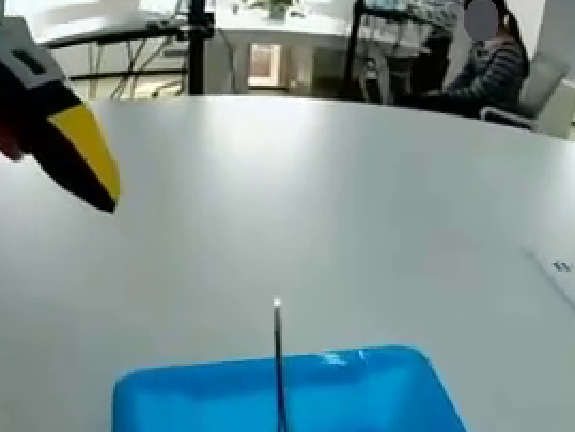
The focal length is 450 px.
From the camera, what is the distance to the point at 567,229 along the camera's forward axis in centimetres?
42.3

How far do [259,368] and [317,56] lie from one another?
2.85 metres

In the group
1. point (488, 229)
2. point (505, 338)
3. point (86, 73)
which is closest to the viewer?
point (505, 338)

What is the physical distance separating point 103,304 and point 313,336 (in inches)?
5.07

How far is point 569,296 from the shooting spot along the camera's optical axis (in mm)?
311

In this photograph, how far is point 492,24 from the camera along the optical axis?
1.81 m

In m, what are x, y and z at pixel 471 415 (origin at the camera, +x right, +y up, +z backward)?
(0.097, -0.100, -0.204)

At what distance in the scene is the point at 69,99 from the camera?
0.17m

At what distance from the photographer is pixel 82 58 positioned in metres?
3.88

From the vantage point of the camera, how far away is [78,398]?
0.19 m

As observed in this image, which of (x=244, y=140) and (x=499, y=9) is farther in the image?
(x=499, y=9)

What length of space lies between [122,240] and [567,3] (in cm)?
440.8

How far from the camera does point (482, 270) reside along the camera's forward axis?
0.33 meters

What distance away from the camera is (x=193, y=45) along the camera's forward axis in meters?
0.92

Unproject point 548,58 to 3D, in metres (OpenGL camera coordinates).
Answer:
(1.263, 0.846, -1.888)

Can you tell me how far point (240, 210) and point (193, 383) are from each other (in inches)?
9.10

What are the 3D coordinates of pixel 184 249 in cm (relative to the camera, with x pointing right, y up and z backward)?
(-7.3, -2.2, -31.5)

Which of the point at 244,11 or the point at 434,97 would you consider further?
the point at 244,11

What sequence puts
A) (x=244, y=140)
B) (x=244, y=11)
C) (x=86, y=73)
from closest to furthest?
(x=244, y=140) < (x=244, y=11) < (x=86, y=73)

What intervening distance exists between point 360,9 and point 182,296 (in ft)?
5.77

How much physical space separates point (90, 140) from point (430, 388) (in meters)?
0.16

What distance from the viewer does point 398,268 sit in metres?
0.32

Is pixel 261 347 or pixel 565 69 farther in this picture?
pixel 565 69
